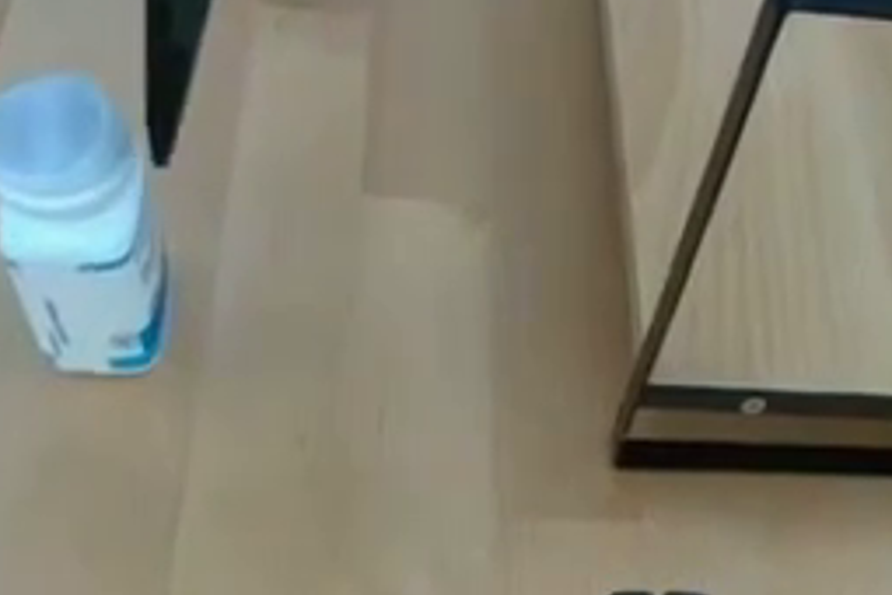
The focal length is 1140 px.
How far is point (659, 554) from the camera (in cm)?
35.8
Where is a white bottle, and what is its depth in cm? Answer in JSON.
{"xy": [57, 152], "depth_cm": 29.9}
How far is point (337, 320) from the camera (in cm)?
38.6
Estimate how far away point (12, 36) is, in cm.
43.0
